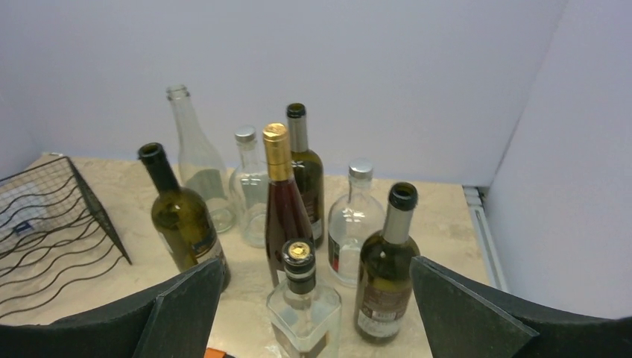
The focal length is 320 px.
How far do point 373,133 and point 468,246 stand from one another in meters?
0.303

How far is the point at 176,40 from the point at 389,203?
563 mm

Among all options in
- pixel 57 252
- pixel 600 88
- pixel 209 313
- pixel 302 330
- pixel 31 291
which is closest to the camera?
pixel 209 313

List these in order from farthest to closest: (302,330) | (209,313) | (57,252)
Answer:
(57,252) → (302,330) → (209,313)

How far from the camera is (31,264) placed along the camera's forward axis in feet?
1.988

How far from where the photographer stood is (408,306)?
0.539m

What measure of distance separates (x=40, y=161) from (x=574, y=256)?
1198 millimetres

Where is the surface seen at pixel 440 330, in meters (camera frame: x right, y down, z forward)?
(0.041, 0.050, 0.110)

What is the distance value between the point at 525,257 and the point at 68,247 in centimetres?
86.6

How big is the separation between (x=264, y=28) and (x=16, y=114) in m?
0.722

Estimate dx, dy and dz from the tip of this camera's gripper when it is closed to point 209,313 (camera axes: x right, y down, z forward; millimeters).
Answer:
(-41, 15, -22)

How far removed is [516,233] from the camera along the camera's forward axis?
609 mm

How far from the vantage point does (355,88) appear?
2.148ft

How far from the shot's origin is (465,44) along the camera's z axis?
570 mm

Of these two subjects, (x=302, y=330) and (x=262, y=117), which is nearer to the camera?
(x=302, y=330)

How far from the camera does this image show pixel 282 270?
0.475m

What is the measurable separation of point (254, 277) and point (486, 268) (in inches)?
16.77

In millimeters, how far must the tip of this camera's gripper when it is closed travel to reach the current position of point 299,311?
201

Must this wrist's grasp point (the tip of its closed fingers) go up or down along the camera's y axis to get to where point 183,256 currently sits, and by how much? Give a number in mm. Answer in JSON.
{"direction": "down", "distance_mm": 70}

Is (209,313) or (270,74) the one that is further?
(270,74)

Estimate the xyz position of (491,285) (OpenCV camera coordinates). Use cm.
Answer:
(30.3, 18.2, 57.2)

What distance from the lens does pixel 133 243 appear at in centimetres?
64.6

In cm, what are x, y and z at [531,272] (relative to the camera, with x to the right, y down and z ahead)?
(35.2, 15.1, 53.9)

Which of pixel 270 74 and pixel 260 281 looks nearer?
pixel 260 281

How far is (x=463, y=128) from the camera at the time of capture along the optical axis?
26.73 inches

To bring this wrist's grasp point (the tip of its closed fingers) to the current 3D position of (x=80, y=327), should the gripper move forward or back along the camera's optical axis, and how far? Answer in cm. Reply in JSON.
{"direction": "back", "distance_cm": 8.8}

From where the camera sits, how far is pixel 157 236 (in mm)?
659
